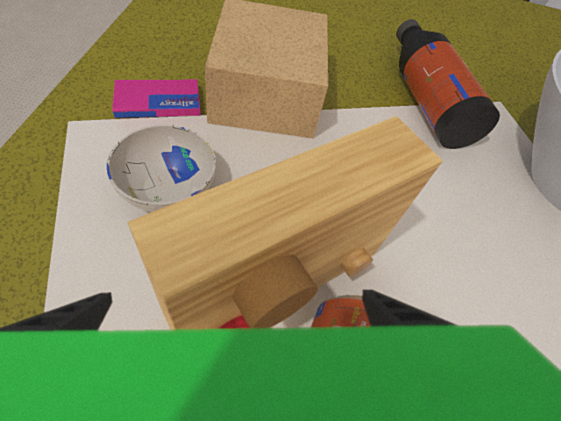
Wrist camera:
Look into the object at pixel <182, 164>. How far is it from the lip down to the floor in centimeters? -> 3.3 cm
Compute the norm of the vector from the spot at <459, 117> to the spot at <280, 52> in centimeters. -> 19.3 cm
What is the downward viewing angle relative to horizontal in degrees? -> 55 deg
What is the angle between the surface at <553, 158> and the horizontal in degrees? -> 62 deg
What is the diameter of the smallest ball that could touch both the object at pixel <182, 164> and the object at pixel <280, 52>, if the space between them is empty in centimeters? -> 4.8 cm
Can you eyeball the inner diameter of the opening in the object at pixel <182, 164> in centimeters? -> 8.4 cm
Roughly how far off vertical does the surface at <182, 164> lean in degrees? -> 55 deg
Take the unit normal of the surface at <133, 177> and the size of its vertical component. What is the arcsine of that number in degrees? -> 51 deg
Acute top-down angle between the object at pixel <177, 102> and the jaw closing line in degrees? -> 9 deg
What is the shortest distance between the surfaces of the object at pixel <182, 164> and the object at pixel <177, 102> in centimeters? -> 5.3 cm
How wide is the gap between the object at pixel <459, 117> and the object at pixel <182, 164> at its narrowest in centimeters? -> 24.1 cm
